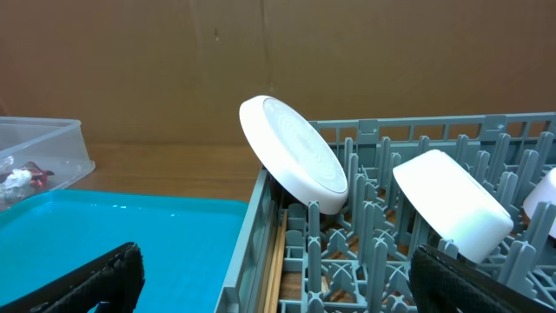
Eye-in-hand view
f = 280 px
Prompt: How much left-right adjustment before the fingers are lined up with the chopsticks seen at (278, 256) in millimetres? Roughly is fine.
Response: right: 2

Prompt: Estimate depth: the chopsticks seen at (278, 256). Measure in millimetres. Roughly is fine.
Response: 301

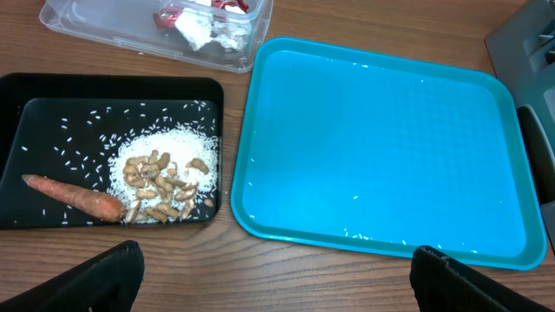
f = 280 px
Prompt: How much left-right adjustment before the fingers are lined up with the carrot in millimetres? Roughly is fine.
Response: left: 225

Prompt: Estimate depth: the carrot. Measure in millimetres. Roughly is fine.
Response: 309

